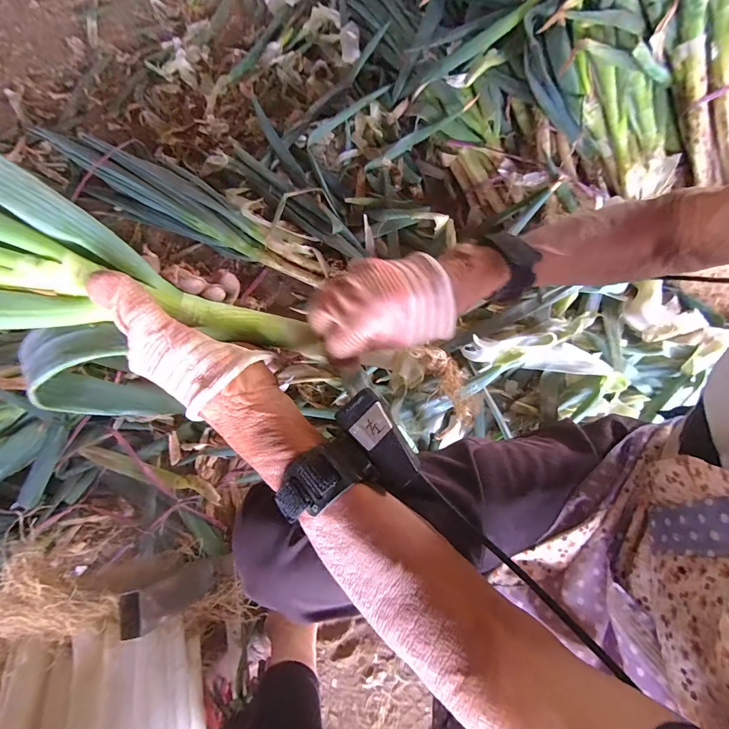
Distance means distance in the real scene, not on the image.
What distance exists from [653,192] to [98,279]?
36.34 inches

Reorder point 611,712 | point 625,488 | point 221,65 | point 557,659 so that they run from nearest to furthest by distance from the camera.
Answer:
point 611,712 → point 557,659 → point 625,488 → point 221,65

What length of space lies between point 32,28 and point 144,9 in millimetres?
357

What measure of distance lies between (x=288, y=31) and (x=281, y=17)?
11.4cm

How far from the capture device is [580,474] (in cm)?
29.6

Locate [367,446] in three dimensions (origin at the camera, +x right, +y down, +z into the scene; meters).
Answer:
(0.002, 0.056, 0.255)

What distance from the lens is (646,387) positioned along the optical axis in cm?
68.6

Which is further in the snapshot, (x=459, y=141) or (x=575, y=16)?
(x=459, y=141)

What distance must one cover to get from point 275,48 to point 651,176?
1.012 metres

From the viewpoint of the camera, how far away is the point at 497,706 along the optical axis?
0.190 m

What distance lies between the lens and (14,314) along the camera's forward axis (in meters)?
0.208

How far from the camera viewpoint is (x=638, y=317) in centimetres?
71.8

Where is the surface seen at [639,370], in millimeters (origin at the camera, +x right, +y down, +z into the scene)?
(504, 11, 679)

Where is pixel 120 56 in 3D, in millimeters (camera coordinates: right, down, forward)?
(-740, -934, 1126)

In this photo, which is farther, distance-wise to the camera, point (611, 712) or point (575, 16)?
point (575, 16)

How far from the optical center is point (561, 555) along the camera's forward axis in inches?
11.48

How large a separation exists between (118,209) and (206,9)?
0.811 m

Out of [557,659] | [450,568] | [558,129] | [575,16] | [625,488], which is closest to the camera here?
[557,659]

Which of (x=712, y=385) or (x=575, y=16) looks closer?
(x=712, y=385)

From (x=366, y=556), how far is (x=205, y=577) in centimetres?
36.5

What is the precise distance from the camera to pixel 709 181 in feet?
2.298

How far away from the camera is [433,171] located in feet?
2.987

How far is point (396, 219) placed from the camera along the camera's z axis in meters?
0.824
